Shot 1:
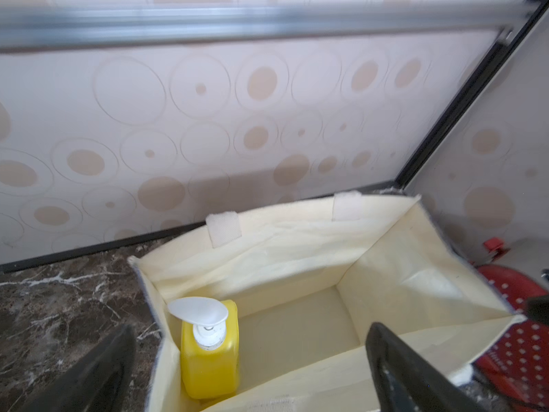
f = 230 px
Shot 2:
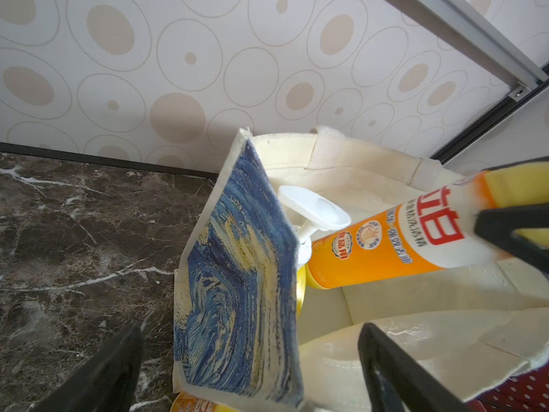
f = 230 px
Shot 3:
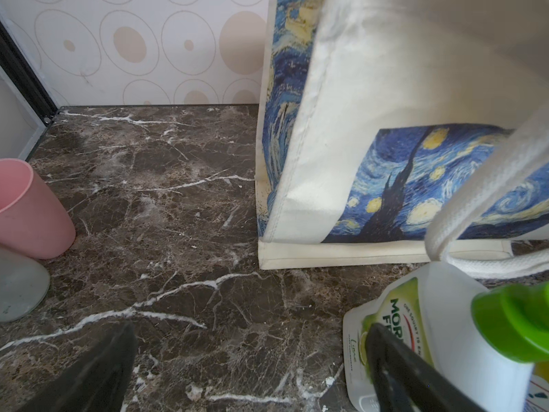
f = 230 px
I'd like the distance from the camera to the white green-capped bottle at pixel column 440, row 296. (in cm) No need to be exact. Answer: 15
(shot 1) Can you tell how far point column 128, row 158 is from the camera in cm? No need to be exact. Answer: 42
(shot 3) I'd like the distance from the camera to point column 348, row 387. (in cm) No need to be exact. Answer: 24
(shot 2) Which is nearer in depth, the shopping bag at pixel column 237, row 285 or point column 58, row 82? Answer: shopping bag at pixel column 237, row 285
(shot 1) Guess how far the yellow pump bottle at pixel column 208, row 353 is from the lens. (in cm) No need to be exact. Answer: 24
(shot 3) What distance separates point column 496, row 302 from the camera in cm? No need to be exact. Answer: 12
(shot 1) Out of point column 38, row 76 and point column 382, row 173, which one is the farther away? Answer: point column 382, row 173
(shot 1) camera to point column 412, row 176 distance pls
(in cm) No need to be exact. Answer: 82
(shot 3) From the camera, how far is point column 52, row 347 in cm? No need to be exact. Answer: 22
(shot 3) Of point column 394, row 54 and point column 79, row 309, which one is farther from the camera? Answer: point column 79, row 309
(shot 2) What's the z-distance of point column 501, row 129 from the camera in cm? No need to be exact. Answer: 68
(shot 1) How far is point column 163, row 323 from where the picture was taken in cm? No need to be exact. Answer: 20
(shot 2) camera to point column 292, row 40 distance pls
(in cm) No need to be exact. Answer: 39
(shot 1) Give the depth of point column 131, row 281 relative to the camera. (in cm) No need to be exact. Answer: 48
